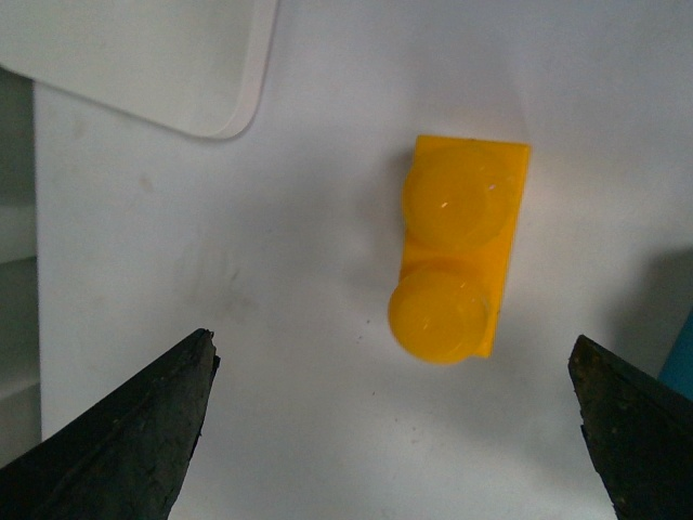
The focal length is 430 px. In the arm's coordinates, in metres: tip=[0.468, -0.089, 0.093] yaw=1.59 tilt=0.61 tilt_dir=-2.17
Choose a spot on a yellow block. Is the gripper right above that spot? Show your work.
Yellow block: at (466, 183)
Spot straight below the gripper: (427, 315)
Offset right in the image ≈ 0.009 m
Offset up in the image ≈ 0.037 m
Image right, in the arm's axes = (cos(yaw), sin(yaw)) = (cos(1.59), sin(1.59)) = (-0.019, 1.000)
Image up, in the arm's axes = (-sin(yaw), cos(yaw)) = (-1.000, -0.019)
Move = offset right × image right + offset up × image up = 0.009 × (-0.019, 1.000) + 0.037 × (-1.000, -0.019) = (-0.037, 0.008) m
Target = tip + move = (0.468, -0.089) + (-0.037, 0.008) = (0.431, -0.081) m
Distance to move = √((-0.037)² + 0.008²) = 0.038 m
Lined up (within 0.02 m)? 0.038 ≥ 0.02, so no
